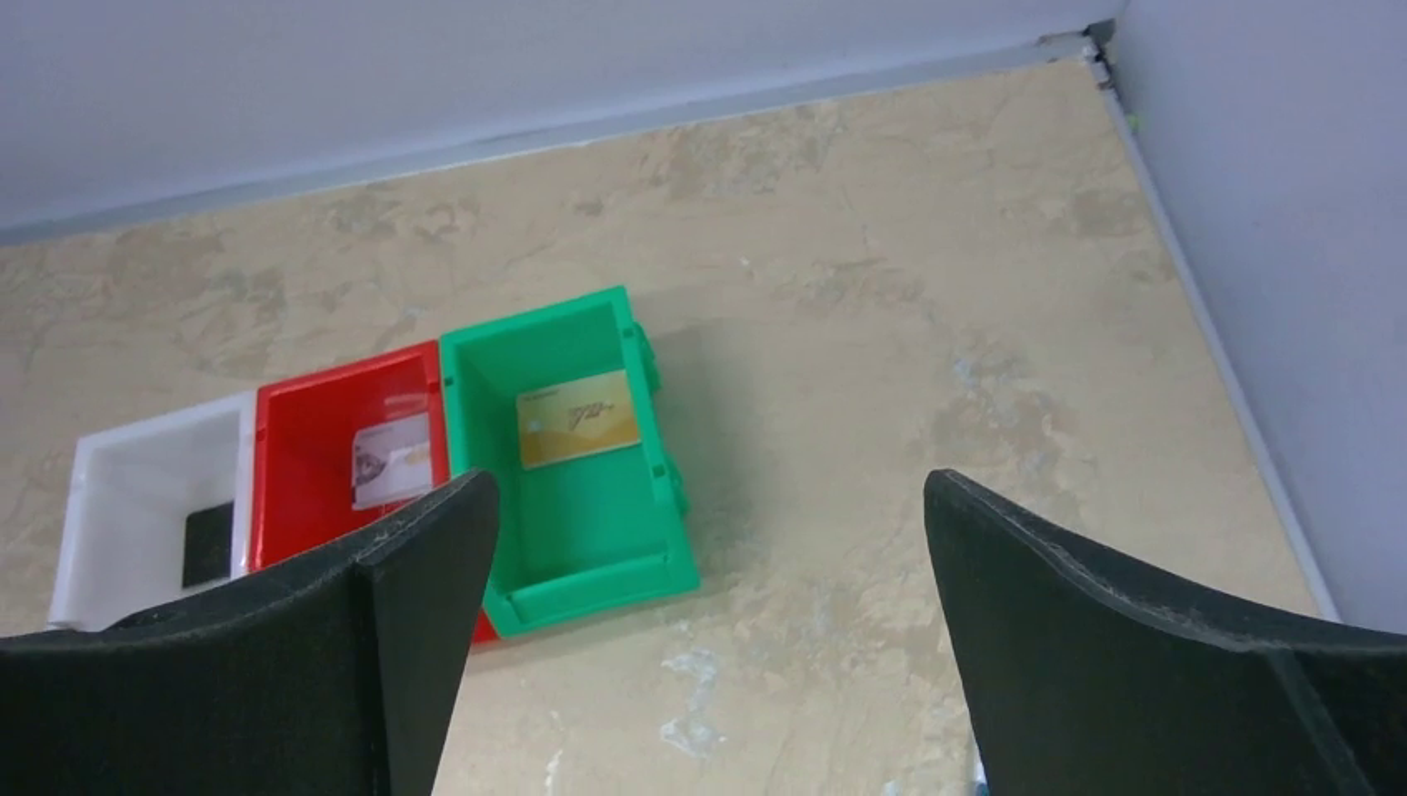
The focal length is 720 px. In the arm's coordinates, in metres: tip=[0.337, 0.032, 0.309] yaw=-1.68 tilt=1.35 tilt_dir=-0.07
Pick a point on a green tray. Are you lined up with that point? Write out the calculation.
Green tray: at (593, 539)
Spot straight below the gripper: (792, 656)
Gap right in the image ≈ -0.123 m
Gap up in the image ≈ 0.072 m
Image right, in the arm's axes = (cos(yaw), sin(yaw)) = (cos(-1.68), sin(-1.68)) = (-0.109, -0.994)
Image up, in the arm's axes = (-sin(yaw), cos(yaw)) = (0.994, -0.109)
Move = gap right × image right + gap up × image up = -0.123 × (-0.109, -0.994) + 0.072 × (0.994, -0.109) = (0.085, 0.114) m
New position = tip + move = (0.337, 0.032) + (0.085, 0.114) = (0.422, 0.146) m
Length of the move = √(0.085² + 0.114²) = 0.142 m
Lined up (within 0.02 m)? 0.142 ≥ 0.02, so no
